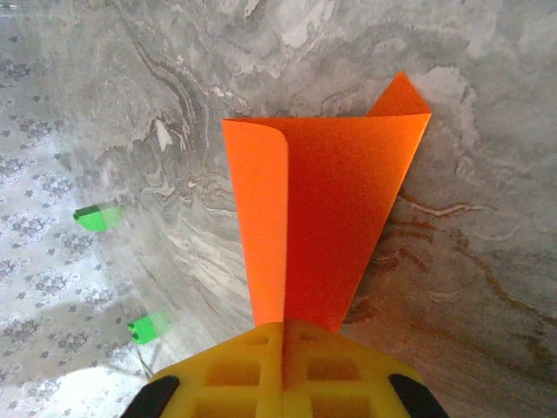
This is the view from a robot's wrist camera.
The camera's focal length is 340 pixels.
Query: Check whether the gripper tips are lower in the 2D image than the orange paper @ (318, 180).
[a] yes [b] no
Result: [a] yes
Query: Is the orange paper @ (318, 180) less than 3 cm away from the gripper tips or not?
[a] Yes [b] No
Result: [b] No
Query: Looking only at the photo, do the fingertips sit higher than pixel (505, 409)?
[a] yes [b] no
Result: [a] yes
